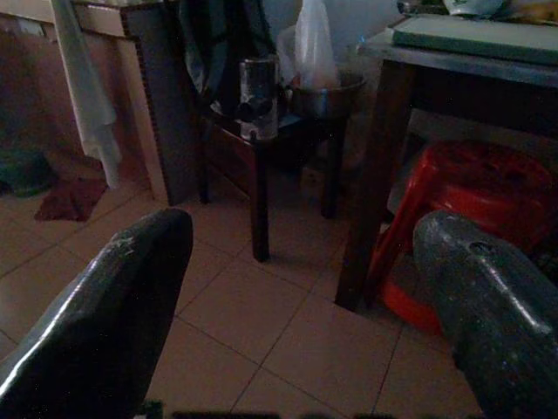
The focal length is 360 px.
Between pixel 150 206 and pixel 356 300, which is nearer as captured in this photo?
pixel 356 300

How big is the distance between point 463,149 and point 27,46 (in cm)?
127.5

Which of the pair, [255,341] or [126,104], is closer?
[255,341]

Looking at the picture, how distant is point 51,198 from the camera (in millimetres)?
1144

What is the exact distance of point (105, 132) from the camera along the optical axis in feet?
3.470

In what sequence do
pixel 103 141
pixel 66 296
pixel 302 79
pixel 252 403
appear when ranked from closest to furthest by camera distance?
pixel 66 296 < pixel 252 403 < pixel 302 79 < pixel 103 141

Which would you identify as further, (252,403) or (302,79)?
(302,79)

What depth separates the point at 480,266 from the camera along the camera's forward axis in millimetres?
72

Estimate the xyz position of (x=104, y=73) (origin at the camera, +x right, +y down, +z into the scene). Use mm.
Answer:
(-509, -389, 1008)

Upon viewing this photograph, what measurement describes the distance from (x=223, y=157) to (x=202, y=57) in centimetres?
26.0

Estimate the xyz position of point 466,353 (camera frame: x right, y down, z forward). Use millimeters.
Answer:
(39, 30, 75)

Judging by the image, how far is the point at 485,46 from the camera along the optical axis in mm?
509

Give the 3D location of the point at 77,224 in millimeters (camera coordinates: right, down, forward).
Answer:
(-617, 45, 1065)

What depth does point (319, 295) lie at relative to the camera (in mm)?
943

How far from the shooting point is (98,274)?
6.5 centimetres

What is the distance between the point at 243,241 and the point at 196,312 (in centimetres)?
26.5

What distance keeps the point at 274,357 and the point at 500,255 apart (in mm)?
820

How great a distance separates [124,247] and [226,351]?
0.825 m

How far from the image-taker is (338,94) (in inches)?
35.75

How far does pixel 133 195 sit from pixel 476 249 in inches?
48.40

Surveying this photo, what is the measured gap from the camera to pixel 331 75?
0.895 m

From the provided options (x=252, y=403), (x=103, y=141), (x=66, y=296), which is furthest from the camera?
(x=103, y=141)

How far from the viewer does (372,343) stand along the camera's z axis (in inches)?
33.52
